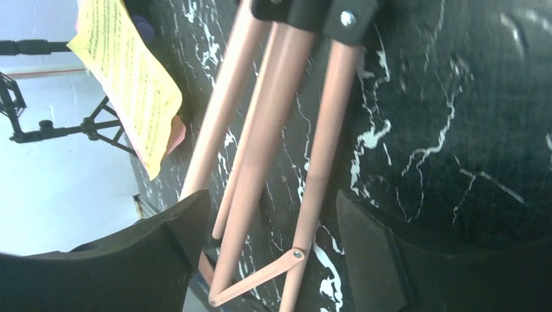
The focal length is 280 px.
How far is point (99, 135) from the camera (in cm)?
59.1
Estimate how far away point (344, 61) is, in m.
0.126
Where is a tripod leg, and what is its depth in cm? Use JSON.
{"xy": [344, 53], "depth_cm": 12.4}
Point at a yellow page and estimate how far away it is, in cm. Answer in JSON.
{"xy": [142, 91], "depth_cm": 37.9}
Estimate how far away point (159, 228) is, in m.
0.090
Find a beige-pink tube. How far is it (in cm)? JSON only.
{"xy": [250, 27], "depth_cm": 11.8}
